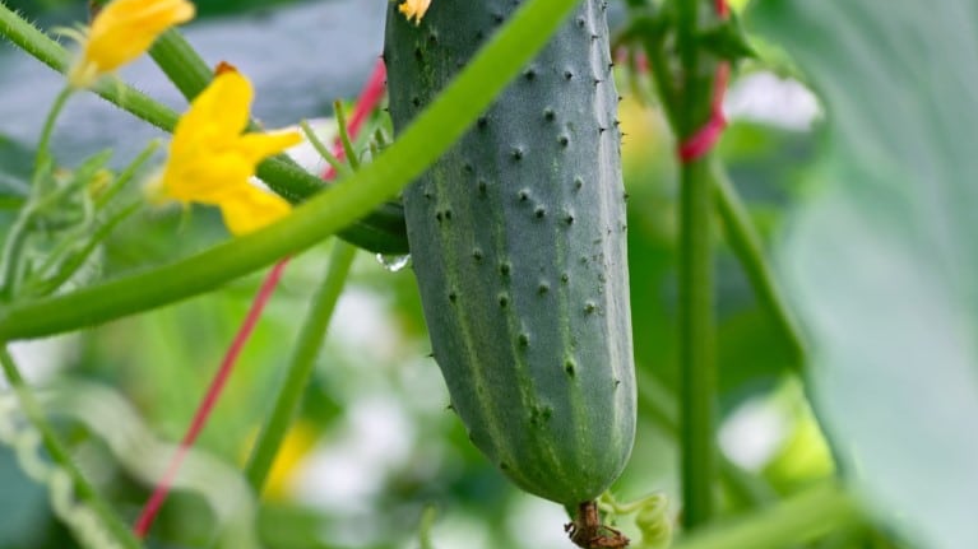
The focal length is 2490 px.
Could you tell me the width of the yellow flower @ [223, 156]?
=> 3 centimeters
The dark green cucumber @ [523, 200] — depth?
=> 47 centimeters
Tell me how far into the scene the yellow flower @ [223, 156] sits, measured from the camera.
=> 46 centimeters
